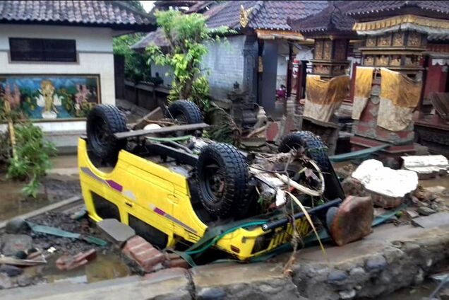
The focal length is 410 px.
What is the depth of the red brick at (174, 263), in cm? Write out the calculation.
Opposite edges: (163, 263), (188, 264)
Actual size ≈ 26.6 cm
Size in pixels = √((188 - 163)² + (264 - 263)²) = 25 px
Distance = focal length × actual size / size in pixels = 410 × 26.6 / 25 = 436.2 cm
